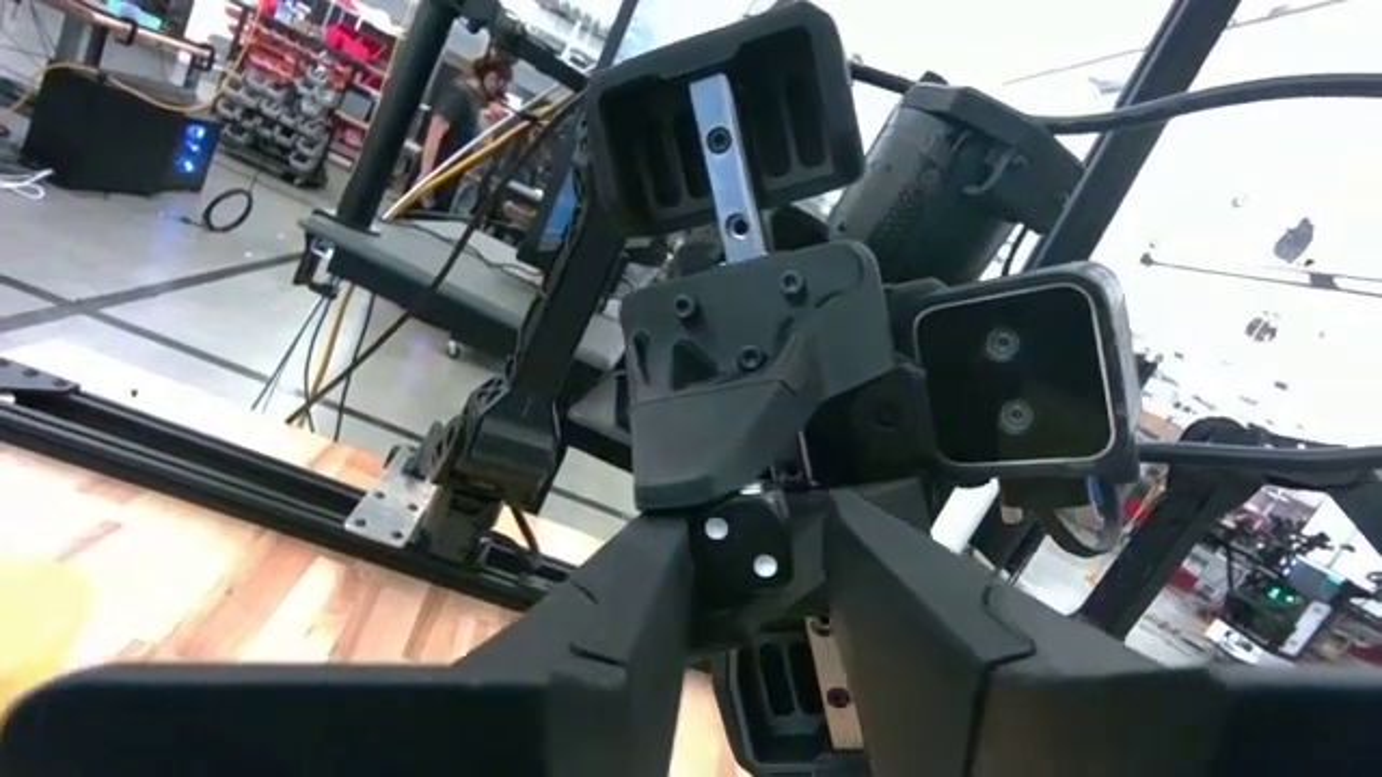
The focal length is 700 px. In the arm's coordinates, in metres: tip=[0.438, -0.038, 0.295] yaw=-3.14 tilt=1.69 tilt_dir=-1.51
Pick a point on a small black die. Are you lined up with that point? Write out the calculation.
Small black die: at (741, 553)
Going straight down, the gripper lands at: (761, 517)
Error right in the picture ≈ -0.003 m
Error up in the picture ≈ -0.013 m
Picture right, in the arm's axes = (cos(yaw), sin(yaw)) = (cos(-3.14), sin(-3.14)) = (-1.000, -0.002)
Picture up, in the arm's axes = (-sin(yaw), cos(yaw)) = (0.002, -1.000)
Move = error right * picture right + error up * picture up = -0.003 * (-1.000, -0.002) + (-0.013) * (0.002, -1.000) = (0.003, 0.013) m
Target = tip + move = (0.438, -0.038) + (0.003, 0.013) = (0.441, -0.025) m
Length of the move = sqrt(0.003^2 + 0.013^2) = 0.013 m
Lined up (within 0.02 m)? 0.013 < 0.02, so yes
